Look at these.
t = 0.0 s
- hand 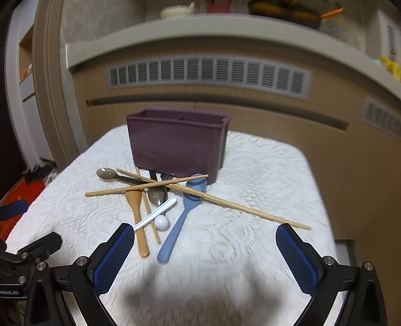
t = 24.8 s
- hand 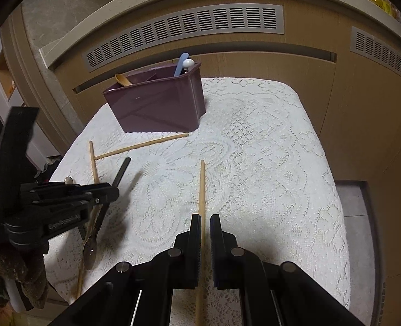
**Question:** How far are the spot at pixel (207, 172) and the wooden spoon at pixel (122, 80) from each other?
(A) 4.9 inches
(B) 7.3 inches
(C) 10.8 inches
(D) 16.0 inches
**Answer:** (C)

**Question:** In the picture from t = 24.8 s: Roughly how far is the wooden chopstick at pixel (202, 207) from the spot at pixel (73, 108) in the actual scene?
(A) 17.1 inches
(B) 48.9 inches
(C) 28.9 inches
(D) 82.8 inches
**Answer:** (C)

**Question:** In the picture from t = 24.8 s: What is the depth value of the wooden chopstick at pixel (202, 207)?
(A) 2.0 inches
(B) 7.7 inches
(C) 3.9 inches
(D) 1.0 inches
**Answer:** (B)

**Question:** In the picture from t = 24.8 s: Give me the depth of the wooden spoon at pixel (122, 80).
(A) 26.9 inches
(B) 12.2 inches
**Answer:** (B)

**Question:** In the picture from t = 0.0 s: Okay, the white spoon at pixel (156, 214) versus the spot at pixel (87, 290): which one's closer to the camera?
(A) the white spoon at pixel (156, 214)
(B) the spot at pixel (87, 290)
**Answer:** (B)

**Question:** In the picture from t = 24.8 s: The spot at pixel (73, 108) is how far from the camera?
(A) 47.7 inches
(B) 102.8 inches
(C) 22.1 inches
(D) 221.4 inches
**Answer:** (C)

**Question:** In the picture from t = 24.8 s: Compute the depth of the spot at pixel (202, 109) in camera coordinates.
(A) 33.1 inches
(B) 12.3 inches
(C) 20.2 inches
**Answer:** (B)

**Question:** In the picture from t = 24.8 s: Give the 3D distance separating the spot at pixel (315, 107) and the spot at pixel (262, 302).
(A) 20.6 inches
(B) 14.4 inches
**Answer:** (A)

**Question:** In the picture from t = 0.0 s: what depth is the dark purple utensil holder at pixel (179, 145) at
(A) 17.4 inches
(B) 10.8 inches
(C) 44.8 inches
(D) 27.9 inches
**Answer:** (B)

